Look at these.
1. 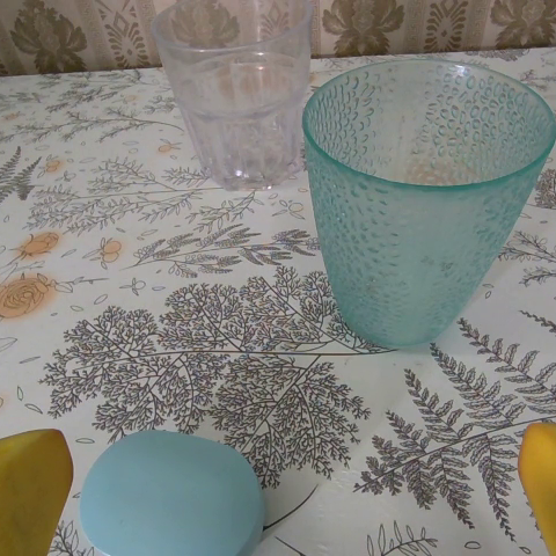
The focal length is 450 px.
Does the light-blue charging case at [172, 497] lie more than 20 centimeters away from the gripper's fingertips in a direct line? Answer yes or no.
No.
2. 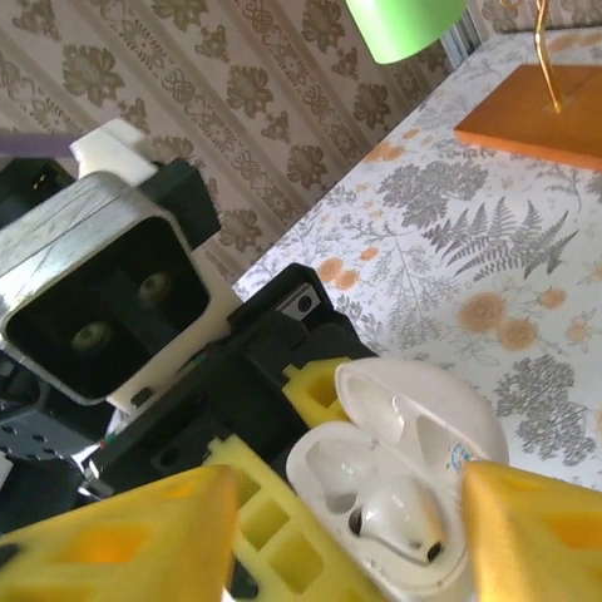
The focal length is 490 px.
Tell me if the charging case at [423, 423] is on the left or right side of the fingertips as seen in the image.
Right.
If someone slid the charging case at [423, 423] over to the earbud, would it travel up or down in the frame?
Down.
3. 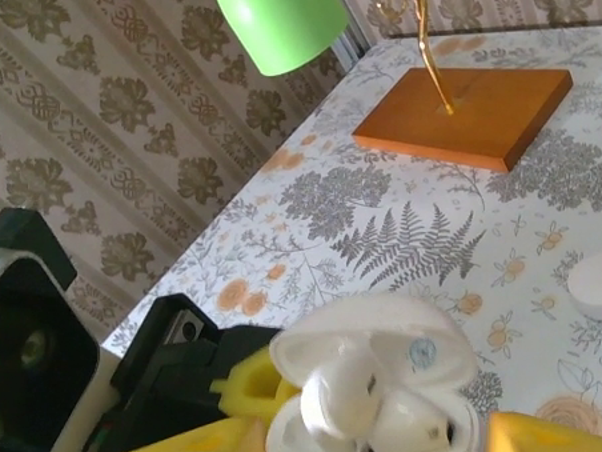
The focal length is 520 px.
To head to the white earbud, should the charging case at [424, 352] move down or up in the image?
Down.
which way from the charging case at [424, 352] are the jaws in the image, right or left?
Left.
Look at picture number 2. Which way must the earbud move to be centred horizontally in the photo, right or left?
Left.
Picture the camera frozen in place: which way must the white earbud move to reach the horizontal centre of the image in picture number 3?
Left.
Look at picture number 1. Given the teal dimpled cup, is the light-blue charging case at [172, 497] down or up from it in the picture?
Down.
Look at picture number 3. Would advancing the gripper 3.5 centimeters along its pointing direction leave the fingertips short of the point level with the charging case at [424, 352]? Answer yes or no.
No.
